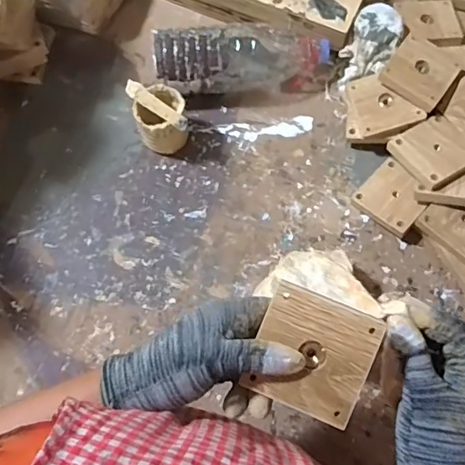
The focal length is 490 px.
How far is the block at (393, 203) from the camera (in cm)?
63.4
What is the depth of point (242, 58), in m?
0.63
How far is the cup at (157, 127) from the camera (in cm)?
64.8
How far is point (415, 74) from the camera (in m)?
0.62
